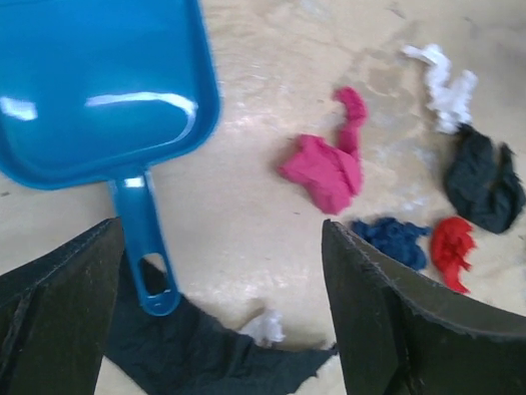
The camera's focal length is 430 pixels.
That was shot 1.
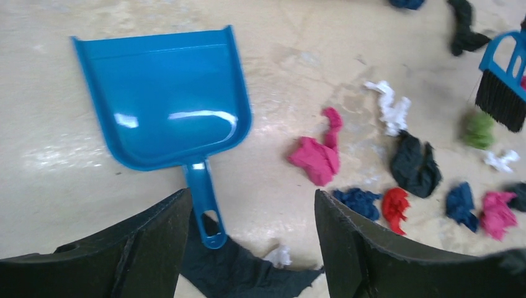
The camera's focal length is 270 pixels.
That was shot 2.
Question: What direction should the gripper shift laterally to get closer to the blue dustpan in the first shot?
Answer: left

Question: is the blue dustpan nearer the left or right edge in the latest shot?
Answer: left

